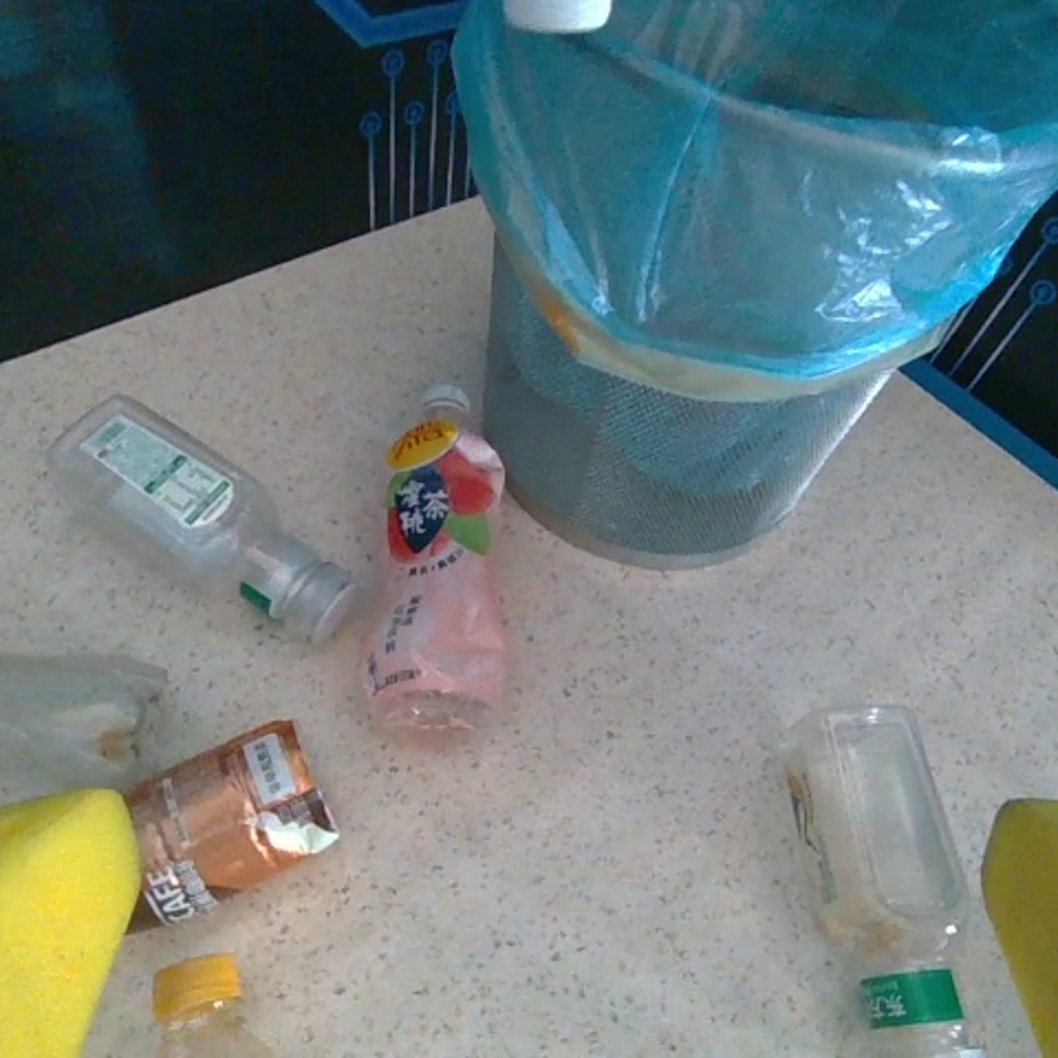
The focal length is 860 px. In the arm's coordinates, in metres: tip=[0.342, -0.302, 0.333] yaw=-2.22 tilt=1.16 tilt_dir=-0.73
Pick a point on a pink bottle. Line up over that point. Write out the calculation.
Pink bottle: pixel (435, 660)
Where the gripper would land: below the picture
Error right in the picture: about -0.010 m
Error up in the picture: about 0.162 m
Picture right, in the arm's axes = (cos(yaw), sin(yaw)) = (cos(-2.22), sin(-2.22)) = (-0.605, -0.797)
Picture up, in the arm's axes = (-sin(yaw), cos(yaw)) = (0.797, -0.605)
Move = error right * picture right + error up * picture up = -0.010 * (-0.605, -0.797) + 0.162 * (0.797, -0.605) = (0.135, -0.090) m
New position = tip + move = (0.342, -0.302) + (0.135, -0.090) = (0.477, -0.392) m
Length of the move = sqrt(0.135^2 + (-0.090)^2) = 0.162 m
Lined up before moving (within 0.02 m)? 0.162 >= 0.02, so no
